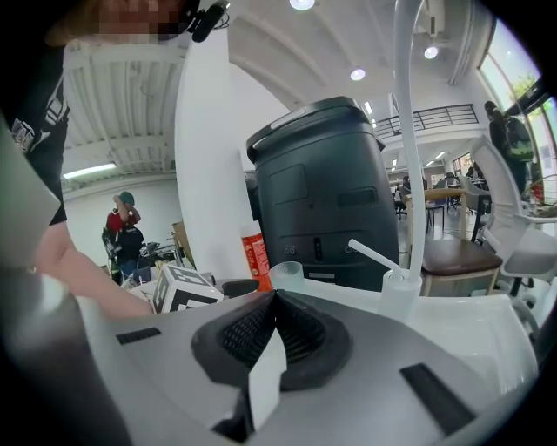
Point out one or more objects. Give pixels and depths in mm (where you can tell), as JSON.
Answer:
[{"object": "dark grey bin", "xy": [326, 192], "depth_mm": 402}, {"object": "cup", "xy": [286, 276]}]

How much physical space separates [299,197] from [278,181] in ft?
0.349

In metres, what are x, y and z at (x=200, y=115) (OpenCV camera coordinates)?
(-0.297, -0.415, 0.372)

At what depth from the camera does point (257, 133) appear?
1.420 ft

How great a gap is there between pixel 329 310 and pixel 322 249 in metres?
0.396

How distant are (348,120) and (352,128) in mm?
31

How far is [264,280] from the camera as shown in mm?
347

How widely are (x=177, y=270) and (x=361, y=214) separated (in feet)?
1.499

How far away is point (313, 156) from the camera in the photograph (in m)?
0.404

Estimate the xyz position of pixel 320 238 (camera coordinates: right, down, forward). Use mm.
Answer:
(145, 48, 436)

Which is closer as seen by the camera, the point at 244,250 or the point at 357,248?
the point at 357,248

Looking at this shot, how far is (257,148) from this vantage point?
48.5 centimetres

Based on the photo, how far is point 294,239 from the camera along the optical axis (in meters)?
0.492

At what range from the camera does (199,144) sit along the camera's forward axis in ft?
1.255

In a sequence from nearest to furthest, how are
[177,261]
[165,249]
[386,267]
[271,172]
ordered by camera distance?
[386,267], [271,172], [177,261], [165,249]

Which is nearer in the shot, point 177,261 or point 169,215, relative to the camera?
point 177,261

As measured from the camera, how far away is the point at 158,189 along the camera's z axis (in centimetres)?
265.4

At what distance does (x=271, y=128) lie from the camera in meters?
0.393
